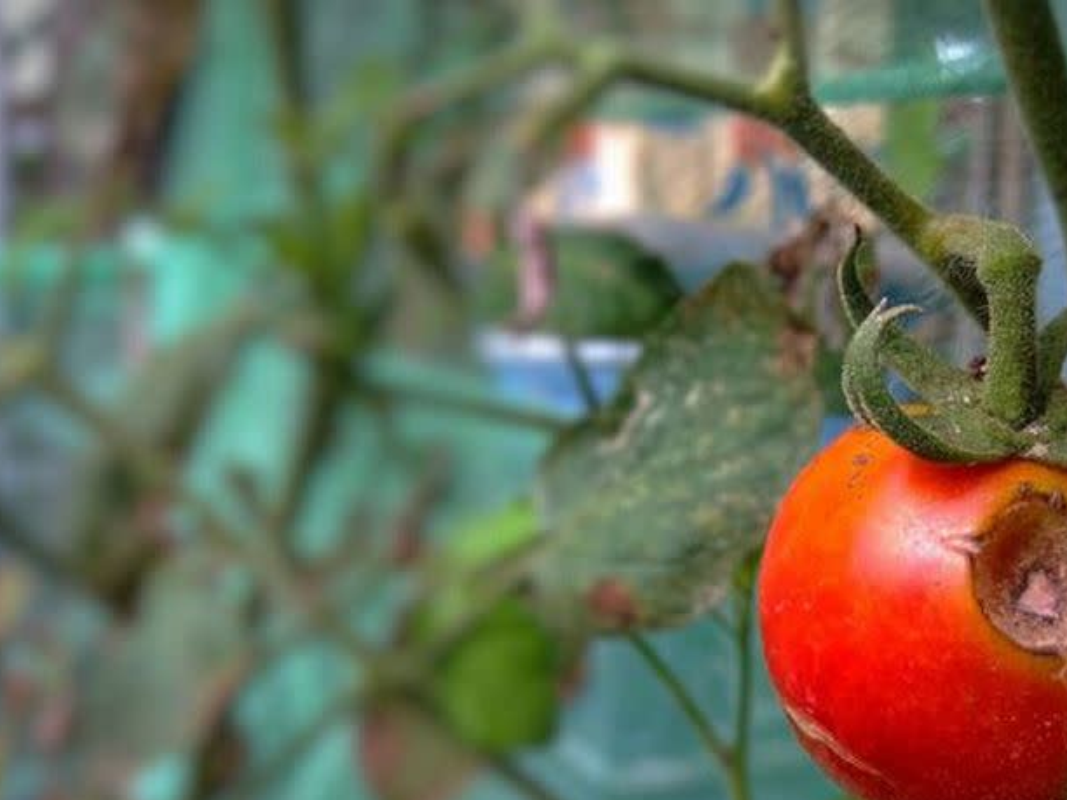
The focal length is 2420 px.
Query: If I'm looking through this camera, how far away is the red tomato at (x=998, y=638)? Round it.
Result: 28cm
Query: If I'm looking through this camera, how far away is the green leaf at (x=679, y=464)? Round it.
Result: 39cm
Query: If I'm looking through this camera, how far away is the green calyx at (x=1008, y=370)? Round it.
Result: 29cm
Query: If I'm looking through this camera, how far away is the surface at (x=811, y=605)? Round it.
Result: 29cm
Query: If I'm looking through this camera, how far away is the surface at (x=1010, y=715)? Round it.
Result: 28cm
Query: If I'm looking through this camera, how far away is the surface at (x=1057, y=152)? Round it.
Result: 33cm
